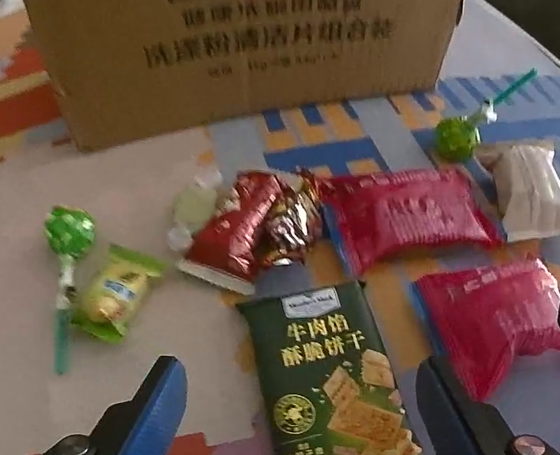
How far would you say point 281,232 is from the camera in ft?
0.56

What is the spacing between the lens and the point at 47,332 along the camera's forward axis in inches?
6.34

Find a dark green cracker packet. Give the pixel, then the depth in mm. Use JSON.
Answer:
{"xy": [335, 399], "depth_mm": 134}

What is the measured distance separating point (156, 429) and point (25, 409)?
9.5 cm

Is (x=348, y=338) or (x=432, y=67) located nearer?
(x=348, y=338)

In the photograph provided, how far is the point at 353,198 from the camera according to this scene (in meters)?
0.19

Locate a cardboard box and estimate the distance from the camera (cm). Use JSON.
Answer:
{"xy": [238, 12], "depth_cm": 18.6}

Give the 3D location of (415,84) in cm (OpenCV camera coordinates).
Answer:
(8.5, -9.3, 25.2)

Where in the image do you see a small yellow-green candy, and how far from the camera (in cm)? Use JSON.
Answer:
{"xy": [113, 296], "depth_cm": 15.5}

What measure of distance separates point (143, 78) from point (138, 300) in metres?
0.11

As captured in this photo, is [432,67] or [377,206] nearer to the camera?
[377,206]

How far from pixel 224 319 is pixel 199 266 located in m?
0.02

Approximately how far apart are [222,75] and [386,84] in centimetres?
10.1

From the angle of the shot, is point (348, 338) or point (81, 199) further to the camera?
point (81, 199)

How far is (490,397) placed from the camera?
140 millimetres

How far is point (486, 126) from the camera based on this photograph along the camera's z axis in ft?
0.79

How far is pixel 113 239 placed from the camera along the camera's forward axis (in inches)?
7.49

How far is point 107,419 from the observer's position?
0.08 meters

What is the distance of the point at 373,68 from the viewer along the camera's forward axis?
234 mm

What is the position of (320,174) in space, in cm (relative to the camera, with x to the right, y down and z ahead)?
(2.0, -2.7, 21.4)
